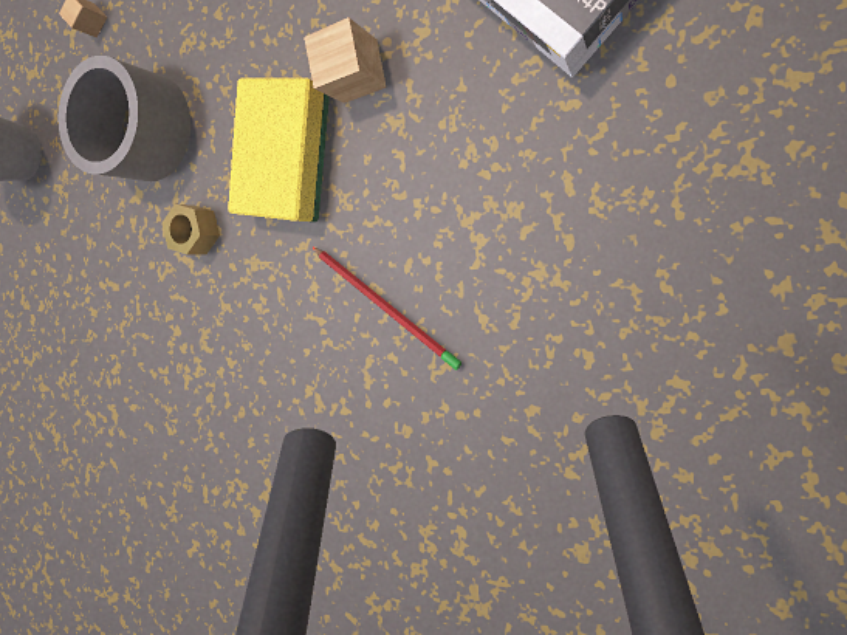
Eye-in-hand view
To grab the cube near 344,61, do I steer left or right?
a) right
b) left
b
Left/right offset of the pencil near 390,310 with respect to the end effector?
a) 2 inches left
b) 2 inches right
a
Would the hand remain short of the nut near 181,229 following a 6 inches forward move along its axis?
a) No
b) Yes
b
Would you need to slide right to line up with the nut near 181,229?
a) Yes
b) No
b
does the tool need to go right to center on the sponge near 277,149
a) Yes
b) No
b
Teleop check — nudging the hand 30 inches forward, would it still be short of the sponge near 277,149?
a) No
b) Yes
a
